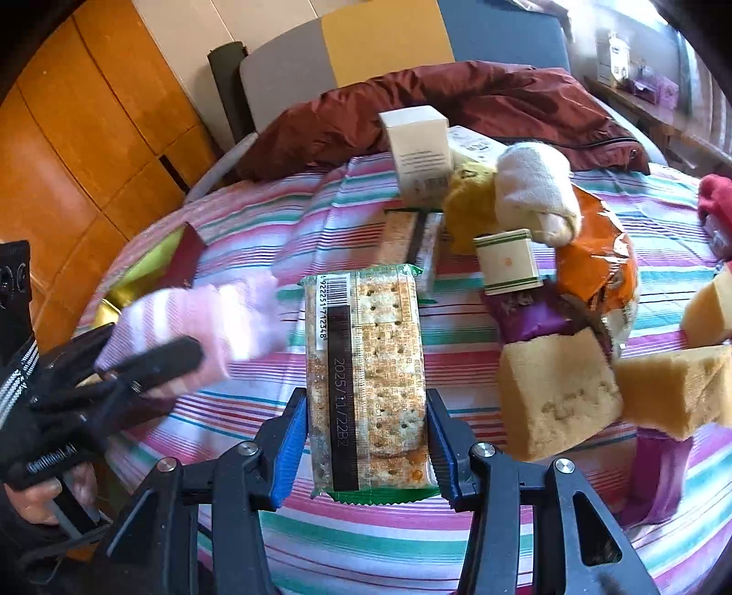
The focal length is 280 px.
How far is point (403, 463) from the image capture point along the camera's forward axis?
101 millimetres

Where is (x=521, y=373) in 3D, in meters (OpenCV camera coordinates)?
(0.077, 0.026, 0.121)

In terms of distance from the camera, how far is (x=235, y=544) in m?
0.044

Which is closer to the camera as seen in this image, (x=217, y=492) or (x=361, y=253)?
(x=217, y=492)

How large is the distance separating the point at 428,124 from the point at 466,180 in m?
0.057

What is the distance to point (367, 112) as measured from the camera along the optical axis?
294 mm

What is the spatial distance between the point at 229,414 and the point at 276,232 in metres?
0.217

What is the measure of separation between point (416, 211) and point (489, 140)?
0.389ft

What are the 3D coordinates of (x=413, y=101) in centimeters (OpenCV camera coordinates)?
(6.5, -29.3, 28.9)

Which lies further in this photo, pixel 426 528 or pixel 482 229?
pixel 482 229

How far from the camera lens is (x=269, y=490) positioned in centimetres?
6.8

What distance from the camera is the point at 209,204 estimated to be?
47.1 cm

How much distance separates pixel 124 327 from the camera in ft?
0.345

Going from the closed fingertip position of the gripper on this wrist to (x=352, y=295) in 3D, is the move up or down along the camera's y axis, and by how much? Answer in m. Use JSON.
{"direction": "up", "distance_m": 0.048}

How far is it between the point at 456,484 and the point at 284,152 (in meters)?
0.409

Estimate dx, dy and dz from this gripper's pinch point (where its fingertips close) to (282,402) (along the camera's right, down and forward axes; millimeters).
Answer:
(-59, 20, 57)

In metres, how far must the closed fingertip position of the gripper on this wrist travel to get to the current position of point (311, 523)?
0.092

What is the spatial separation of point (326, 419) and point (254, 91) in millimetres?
1139

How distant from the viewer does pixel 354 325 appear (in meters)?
0.120

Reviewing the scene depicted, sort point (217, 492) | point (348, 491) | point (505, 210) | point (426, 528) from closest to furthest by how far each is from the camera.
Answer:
point (217, 492), point (348, 491), point (426, 528), point (505, 210)

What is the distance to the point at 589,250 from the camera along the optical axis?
0.119 meters

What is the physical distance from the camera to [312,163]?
353mm

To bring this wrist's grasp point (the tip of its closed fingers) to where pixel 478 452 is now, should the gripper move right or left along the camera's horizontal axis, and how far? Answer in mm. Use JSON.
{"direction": "right", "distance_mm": 35}

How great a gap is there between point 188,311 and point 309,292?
0.069 meters

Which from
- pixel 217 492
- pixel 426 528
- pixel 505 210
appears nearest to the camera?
pixel 217 492

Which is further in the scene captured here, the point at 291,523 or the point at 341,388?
the point at 291,523

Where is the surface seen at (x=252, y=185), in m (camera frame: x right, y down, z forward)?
(-0.200, -0.241, 0.431)
